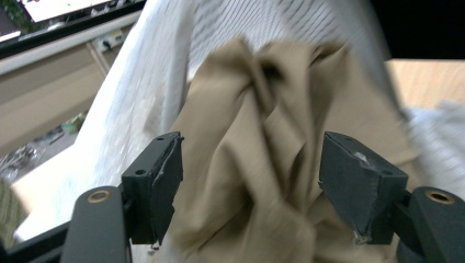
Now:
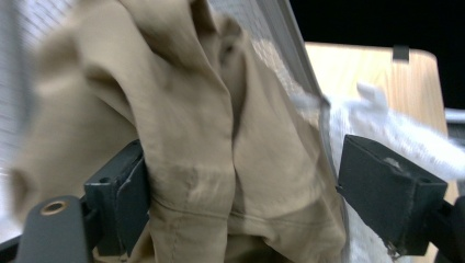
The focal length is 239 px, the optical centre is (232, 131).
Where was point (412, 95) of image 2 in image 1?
out of view
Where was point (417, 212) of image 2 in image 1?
on the gripper
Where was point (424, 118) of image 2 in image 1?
out of view
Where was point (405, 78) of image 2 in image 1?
out of view
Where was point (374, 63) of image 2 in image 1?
[449, 77]
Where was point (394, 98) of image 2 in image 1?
out of view
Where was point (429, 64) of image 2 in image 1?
out of view
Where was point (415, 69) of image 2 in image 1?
out of view
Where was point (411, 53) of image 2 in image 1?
out of view
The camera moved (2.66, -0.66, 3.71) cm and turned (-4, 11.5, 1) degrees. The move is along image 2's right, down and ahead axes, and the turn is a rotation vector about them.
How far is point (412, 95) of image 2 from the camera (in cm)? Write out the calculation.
Same point in image 1: out of view, so can't triangulate
Estimated depth ~ 29.7 cm
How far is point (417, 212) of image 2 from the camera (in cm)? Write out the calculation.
Same point in image 1: it moves with the camera, so can't triangulate
Estimated depth ~ 6.2 cm
